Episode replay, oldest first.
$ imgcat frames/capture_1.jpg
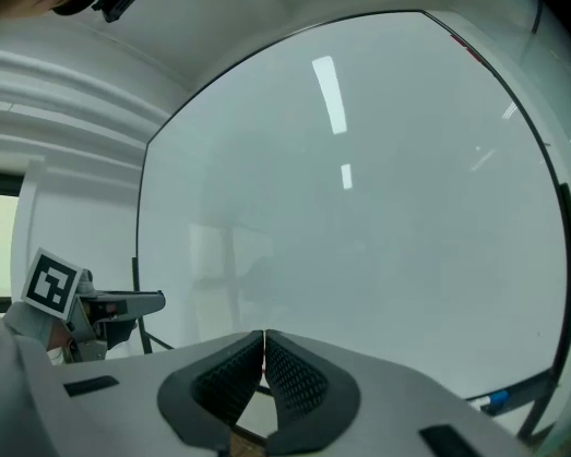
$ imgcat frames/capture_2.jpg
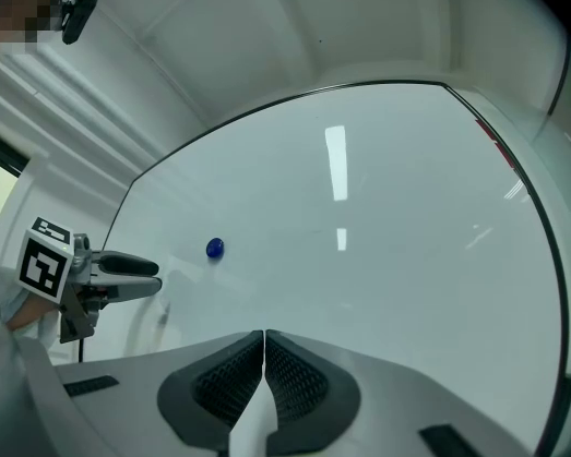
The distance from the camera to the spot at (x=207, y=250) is 21.3 centimetres.
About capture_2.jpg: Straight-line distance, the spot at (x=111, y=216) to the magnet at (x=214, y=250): 138.0 centimetres.
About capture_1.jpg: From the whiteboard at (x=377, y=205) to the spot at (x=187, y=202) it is 42.8 centimetres.
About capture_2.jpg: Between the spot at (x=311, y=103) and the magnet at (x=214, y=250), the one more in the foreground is the magnet at (x=214, y=250).
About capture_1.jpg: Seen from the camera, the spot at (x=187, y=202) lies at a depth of 39.7 centimetres.
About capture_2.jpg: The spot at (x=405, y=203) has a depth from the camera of 17.0 centimetres.
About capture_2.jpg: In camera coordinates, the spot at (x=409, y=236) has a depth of 15.3 centimetres.
